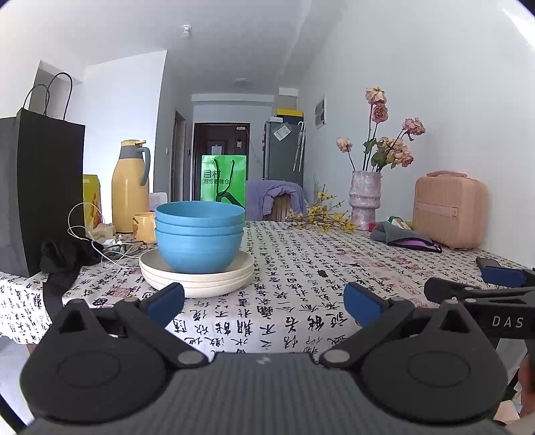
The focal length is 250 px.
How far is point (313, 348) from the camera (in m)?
0.32
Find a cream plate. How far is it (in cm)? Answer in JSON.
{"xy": [207, 292], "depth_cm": 32.6}
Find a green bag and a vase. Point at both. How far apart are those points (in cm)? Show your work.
Green bag: at (221, 172), depth ≈ 90.0 cm
Vase: at (364, 192), depth ≈ 91.4 cm
Difference across the image ≈ 55.1 cm
Depth difference = 91.4 − 90.0 = 1.4 cm
Straight-line distance = √(difference across the image² + depth difference²) = √(55.1² + 1.4²) = 55.1 cm
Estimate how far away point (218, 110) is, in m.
4.77
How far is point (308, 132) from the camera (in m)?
3.14
